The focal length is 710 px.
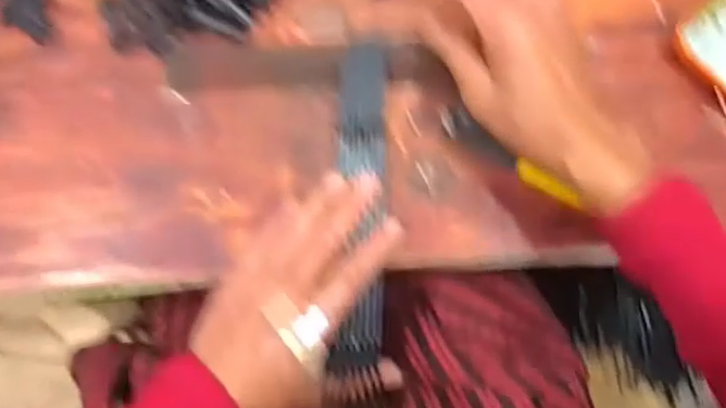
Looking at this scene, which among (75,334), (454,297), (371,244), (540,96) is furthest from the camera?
(75,334)

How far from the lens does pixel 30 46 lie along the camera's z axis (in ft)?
1.607

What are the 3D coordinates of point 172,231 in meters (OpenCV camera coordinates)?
(-0.129, 0.019, 0.481)

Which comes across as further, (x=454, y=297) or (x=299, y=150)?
(x=454, y=297)

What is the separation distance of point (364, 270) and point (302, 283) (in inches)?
1.59

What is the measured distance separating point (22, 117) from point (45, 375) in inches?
19.20

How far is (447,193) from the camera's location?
0.486 metres

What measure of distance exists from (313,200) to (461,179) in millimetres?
106

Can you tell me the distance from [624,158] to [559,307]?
2.580ft

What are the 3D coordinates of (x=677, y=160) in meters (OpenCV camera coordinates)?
(0.221, -0.031, 0.502)

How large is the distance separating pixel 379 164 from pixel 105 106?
191 mm

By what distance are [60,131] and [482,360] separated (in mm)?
365

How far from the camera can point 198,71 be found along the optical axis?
480 millimetres

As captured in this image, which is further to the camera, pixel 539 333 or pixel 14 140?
pixel 539 333

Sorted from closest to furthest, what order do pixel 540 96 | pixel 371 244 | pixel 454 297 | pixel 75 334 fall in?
pixel 540 96
pixel 371 244
pixel 454 297
pixel 75 334

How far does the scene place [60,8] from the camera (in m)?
0.495

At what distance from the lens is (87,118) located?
0.485m

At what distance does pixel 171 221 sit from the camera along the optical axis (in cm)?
48.0

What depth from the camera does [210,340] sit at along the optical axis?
0.440m

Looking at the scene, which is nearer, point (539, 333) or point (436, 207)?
point (436, 207)

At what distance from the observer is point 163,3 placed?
495 millimetres

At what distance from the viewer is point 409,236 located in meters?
0.476

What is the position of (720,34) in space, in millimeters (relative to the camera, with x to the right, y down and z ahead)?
(257, -122, 514)
